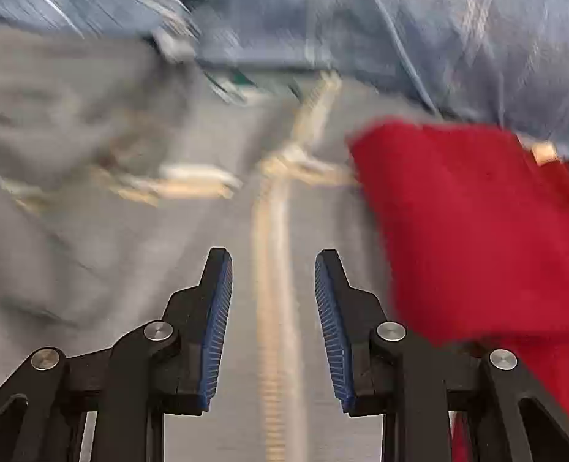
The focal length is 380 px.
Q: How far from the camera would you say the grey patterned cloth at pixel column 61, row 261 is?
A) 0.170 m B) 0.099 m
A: A) 0.170 m
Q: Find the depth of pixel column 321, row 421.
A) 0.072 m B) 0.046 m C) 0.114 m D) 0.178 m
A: D) 0.178 m
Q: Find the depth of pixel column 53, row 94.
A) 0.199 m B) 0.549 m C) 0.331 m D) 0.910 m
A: A) 0.199 m
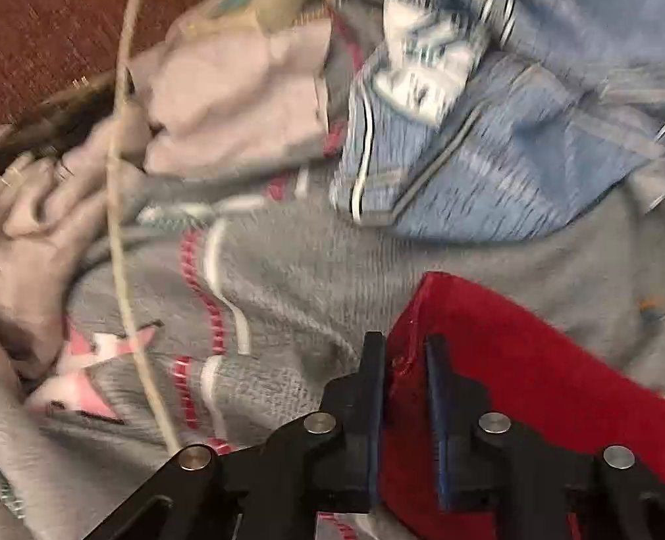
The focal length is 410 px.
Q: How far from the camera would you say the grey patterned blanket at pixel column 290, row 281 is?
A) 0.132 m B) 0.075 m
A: A) 0.132 m
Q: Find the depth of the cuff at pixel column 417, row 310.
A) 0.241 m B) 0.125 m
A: B) 0.125 m
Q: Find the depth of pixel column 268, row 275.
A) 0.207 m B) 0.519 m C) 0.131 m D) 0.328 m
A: C) 0.131 m
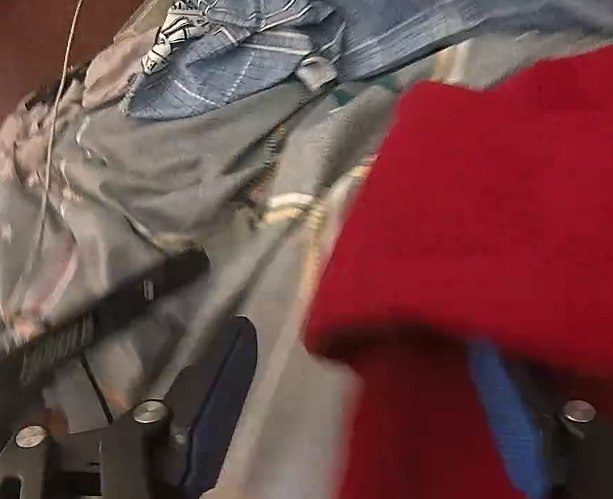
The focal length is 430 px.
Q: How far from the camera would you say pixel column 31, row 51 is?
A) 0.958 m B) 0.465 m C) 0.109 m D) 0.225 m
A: B) 0.465 m
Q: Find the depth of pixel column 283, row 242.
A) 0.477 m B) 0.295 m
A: B) 0.295 m
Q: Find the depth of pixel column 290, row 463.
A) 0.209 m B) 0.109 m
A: A) 0.209 m
